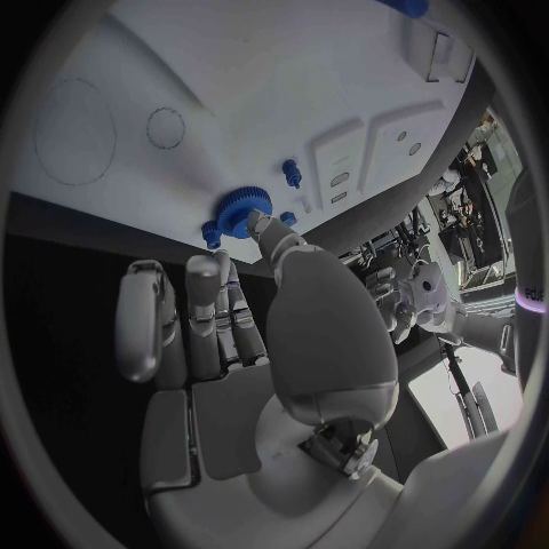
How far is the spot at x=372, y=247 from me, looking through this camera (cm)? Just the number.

119.0

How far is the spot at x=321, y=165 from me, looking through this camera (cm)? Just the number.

12.7

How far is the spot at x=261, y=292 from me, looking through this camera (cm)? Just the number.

95.9

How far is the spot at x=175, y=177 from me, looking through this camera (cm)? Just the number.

9.1

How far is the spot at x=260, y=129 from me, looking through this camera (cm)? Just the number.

8.6

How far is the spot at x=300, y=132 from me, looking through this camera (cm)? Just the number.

9.6

